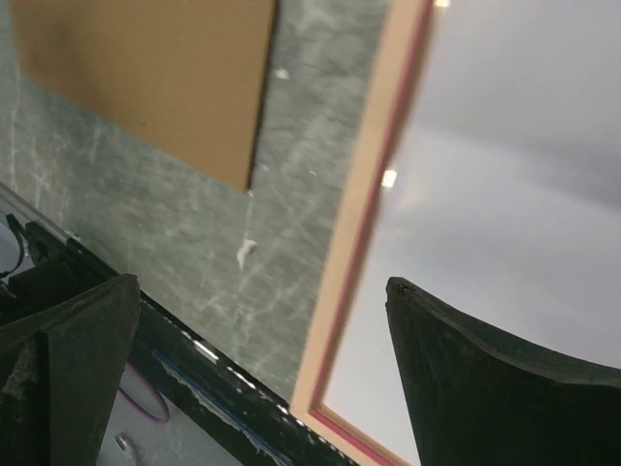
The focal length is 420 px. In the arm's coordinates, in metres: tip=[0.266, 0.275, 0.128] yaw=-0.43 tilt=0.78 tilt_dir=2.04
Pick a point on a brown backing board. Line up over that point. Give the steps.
Brown backing board: at (156, 62)
Going straight down, the gripper lands at: (396, 197)
Gap right in the picture ~ -0.186 m
Gap up in the picture ~ 0.067 m
Picture right, in the arm's axes = (cos(yaw), sin(yaw)) = (cos(-0.43), sin(-0.43)) = (0.909, -0.417)
Picture up, in the arm's axes = (-sin(yaw), cos(yaw)) = (0.417, 0.909)
Move = gap right * picture right + gap up * picture up = -0.186 * (0.909, -0.417) + 0.067 * (0.417, 0.909) = (-0.141, 0.138) m
Target = tip + move = (0.266, 0.275) + (-0.141, 0.138) = (0.125, 0.413) m
Length of the move = sqrt((-0.141)**2 + 0.138**2) = 0.197 m
Already lined up (within 0.02 m)? 0.197 >= 0.02, so no
